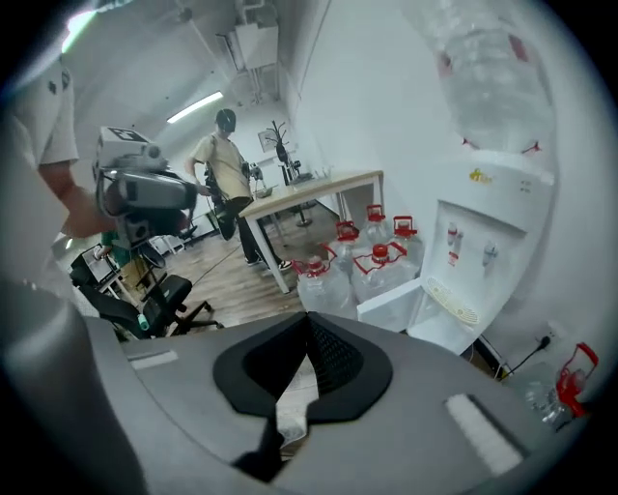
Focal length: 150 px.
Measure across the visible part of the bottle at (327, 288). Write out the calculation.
True span ≈ 24.3 cm
Edge pixels: (299, 294), (350, 284)
Apparent span = √((350 - 299)² + (294 - 284)²) = 52 px
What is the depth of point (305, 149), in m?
2.69
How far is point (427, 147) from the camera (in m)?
0.49
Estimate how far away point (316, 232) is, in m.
2.21
